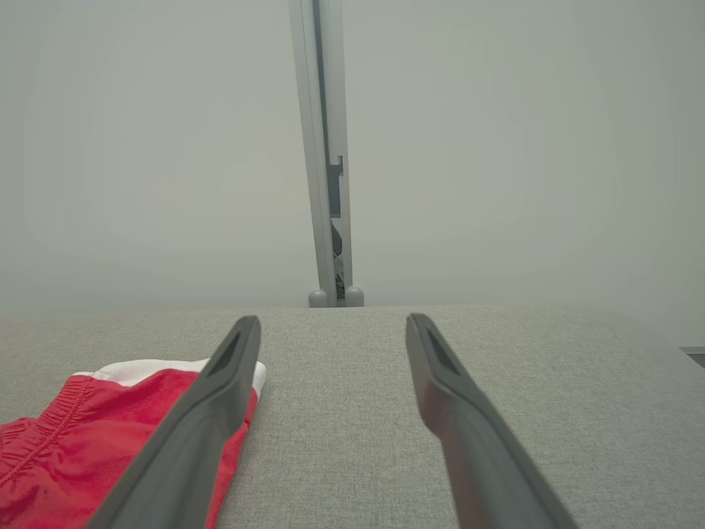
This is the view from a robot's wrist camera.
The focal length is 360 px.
Which sits closer to the camera, the surface at (684,420) or the surface at (507,110), in this frame?
Answer:
surface at (684,420)
Give me the range from the camera to the surface at (22,366). In millimetres, please. Number only.
Answer:
346
From this vantage point, how far off is the surface at (123,167) in millimetres? Number only.
Answer:
644
